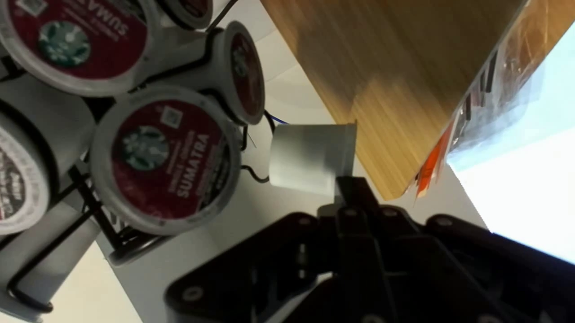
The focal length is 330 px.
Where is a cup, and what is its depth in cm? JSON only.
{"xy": [312, 154], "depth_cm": 17.7}
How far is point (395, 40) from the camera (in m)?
0.204
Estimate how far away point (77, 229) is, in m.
0.150
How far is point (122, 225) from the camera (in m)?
0.156
